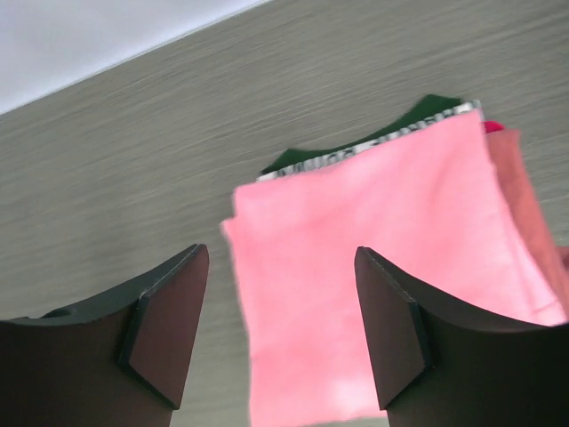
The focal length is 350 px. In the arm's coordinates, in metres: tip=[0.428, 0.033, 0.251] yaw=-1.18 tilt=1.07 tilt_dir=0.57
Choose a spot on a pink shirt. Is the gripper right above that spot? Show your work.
Pink shirt: pixel (418, 227)
Going straight down, the gripper lands at: (341, 265)
Gap right in the picture: about 0.066 m
Gap up in the picture: about 0.031 m
Picture right, in the arm's axes = (cos(yaw), sin(yaw)) = (cos(-1.18), sin(-1.18)) = (0.381, -0.925)
Picture up, in the arm's axes = (-sin(yaw), cos(yaw)) = (0.925, 0.381)
Move = gap right * picture right + gap up * picture up = 0.066 * (0.381, -0.925) + 0.031 * (0.925, 0.381) = (0.054, -0.049) m
Target = tip + move = (0.428, 0.033) + (0.054, -0.049) = (0.482, -0.016) m
Length of the move = sqrt(0.054^2 + (-0.049)^2) = 0.073 m
Lined up (within 0.02 m)? 0.073 >= 0.02, so no
